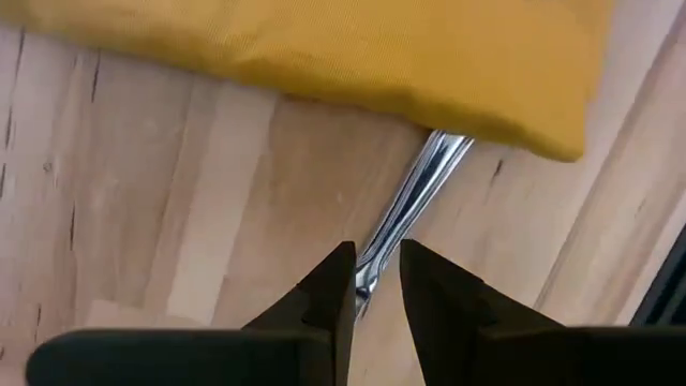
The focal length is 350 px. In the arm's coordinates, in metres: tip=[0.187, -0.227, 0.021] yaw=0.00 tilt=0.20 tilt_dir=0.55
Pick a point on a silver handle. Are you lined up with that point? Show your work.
Silver handle: at (413, 203)
Spot straight below the gripper: (355, 221)
Error right in the picture ≈ 0.022 m
Error up in the picture ≈ 0.009 m
Picture right, in the arm's axes = (cos(yaw), sin(yaw)) = (cos(0.00), sin(0.00)) = (1.000, 0.000)
Picture up, in the arm's axes = (-sin(yaw), cos(yaw)) = (0.000, 1.000)
Move = error right × picture right + error up × picture up = 0.022 × (1.000, 0.000) + 0.009 × (0.000, 1.000) = (0.022, 0.009) m
New position = tip + move = (0.187, -0.227) + (0.022, 0.009) = (0.209, -0.218) m
Length of the move = √(0.022² + 0.009²) = 0.024 m
Lined up (within 0.02 m)? 0.024 ≥ 0.02, so no
